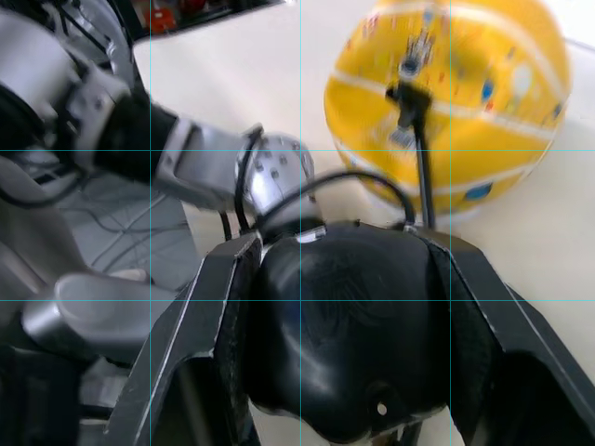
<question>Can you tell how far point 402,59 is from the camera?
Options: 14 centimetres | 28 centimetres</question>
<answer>28 centimetres</answer>
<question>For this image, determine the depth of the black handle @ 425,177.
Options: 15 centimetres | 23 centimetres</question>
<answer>23 centimetres</answer>
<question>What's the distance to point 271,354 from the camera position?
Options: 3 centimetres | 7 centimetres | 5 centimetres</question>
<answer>7 centimetres</answer>
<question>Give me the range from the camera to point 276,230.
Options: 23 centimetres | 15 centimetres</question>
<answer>23 centimetres</answer>
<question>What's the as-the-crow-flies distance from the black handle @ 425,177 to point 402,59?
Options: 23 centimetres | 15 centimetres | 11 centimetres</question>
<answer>11 centimetres</answer>
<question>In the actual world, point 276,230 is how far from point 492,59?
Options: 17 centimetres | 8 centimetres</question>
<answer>17 centimetres</answer>
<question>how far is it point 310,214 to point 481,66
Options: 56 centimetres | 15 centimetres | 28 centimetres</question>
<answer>15 centimetres</answer>
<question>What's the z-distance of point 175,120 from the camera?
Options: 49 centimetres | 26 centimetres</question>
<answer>26 centimetres</answer>
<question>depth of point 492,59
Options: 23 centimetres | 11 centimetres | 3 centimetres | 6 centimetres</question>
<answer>23 centimetres</answer>
